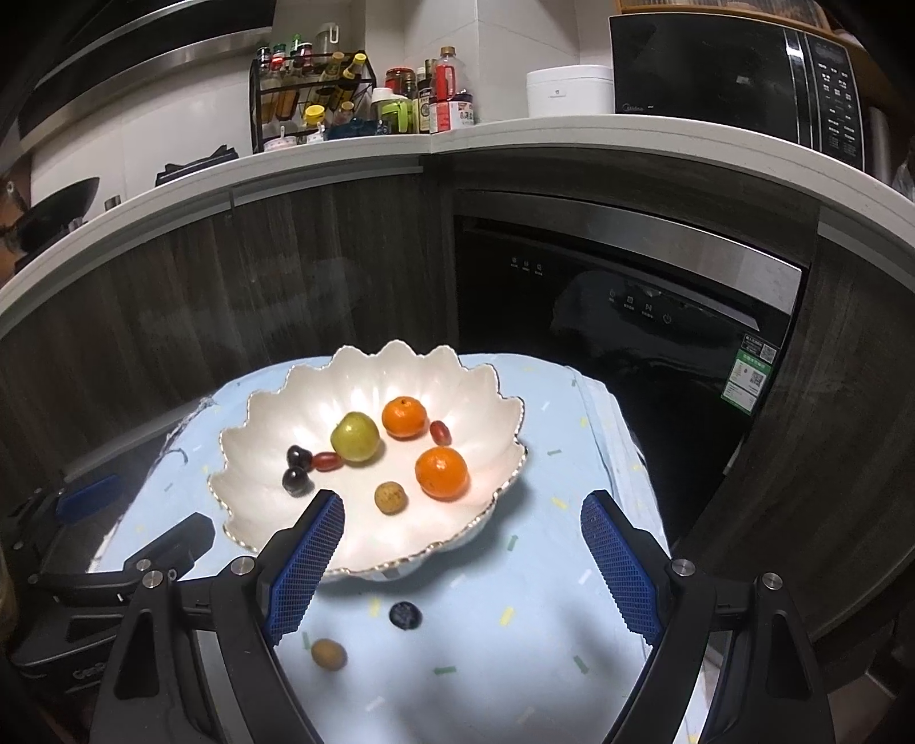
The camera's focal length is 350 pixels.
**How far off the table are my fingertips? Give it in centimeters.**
14.7 cm

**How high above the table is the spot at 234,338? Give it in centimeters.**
4.2 cm

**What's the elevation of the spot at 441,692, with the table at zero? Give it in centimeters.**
0.0 cm

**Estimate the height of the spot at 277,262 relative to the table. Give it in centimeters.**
14.4 cm

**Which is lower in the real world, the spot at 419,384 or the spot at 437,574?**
the spot at 437,574

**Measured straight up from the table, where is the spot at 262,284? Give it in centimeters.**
11.6 cm

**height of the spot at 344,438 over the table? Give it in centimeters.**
4.0 cm

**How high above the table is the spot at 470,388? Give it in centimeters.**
4.3 cm

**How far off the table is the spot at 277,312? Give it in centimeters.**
5.6 cm

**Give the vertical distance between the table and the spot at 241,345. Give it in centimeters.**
2.4 cm

